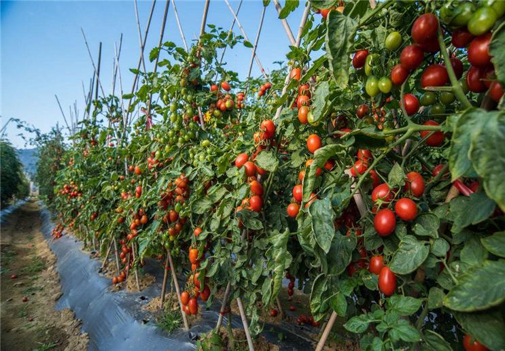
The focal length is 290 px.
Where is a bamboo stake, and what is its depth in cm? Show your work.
Pixel: (177, 290)
Opposite edges: (168, 249), (187, 330)
Size in pixels = √((187 - 168)² + (330 - 249)²) = 83 px
True size ≈ 27.7 cm
Distance = focal length × true size / size in pixels = 290 × 27.7 / 83 = 96.8 cm
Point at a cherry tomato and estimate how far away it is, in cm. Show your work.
Pixel: (480, 51)
Opposite edges: (477, 66), (483, 34)
Size in pixels = √((483 - 477)² + (66 - 34)²) = 33 px
True size ≈ 3.8 cm
Distance = focal length × true size / size in pixels = 290 × 3.8 / 33 = 33.4 cm
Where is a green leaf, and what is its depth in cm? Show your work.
Pixel: (339, 45)
Opposite edges: (339, 12), (340, 88)
Size in pixels = √((340 - 339)² + (88 - 12)²) = 76 px
True size ≈ 10.0 cm
Distance = focal length × true size / size in pixels = 290 × 10.0 / 76 = 38.2 cm
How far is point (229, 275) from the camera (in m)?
0.656
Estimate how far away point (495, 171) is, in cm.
28.4
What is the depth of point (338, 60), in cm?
38.7
